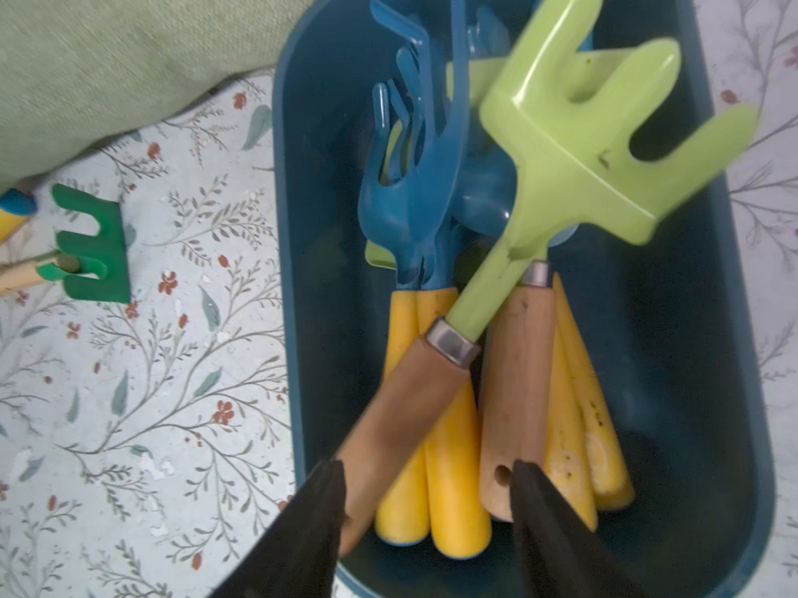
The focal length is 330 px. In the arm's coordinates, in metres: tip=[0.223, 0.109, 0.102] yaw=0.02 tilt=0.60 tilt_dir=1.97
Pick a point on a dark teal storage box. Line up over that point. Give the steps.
Dark teal storage box: at (702, 362)
Spot straight below the gripper: (452, 436)
Gap right in the picture ≈ 0.092 m
Gap up in the picture ≈ 0.030 m
Picture right, in the arm's axes = (cos(yaw), sin(yaw)) = (cos(0.02), sin(0.02)) = (1.000, 0.020)
Picture up, in the arm's axes = (-sin(yaw), cos(yaw)) = (-0.020, 1.000)
Move = gap right × picture right + gap up × picture up = 0.092 × (1.000, 0.020) + 0.030 × (-0.020, 1.000) = (0.091, 0.032) m
New position = tip + move = (0.223, 0.109) + (0.091, 0.032) = (0.314, 0.141) m
Distance to move = √(0.091² + 0.032²) = 0.096 m
Lined up already (within 0.02 m)? 0.096 ≥ 0.02, so no
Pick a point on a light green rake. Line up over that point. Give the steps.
Light green rake: at (572, 128)
Spot straight below the gripper: (452, 436)
Gap right in the picture ≈ 0.042 m
Gap up in the picture ≈ 0.097 m
Picture right, in the arm's axes = (cos(yaw), sin(yaw)) = (cos(0.02), sin(0.02)) = (1.000, 0.020)
Picture up, in the arm's axes = (-sin(yaw), cos(yaw)) = (-0.020, 1.000)
Move = gap right × picture right + gap up × picture up = 0.042 × (1.000, 0.020) + 0.097 × (-0.020, 1.000) = (0.040, 0.098) m
New position = tip + move = (0.223, 0.109) + (0.040, 0.098) = (0.263, 0.207) m
Distance to move = √(0.040² + 0.098²) = 0.106 m
Lined up already (within 0.02 m)? 0.106 ≥ 0.02, so no
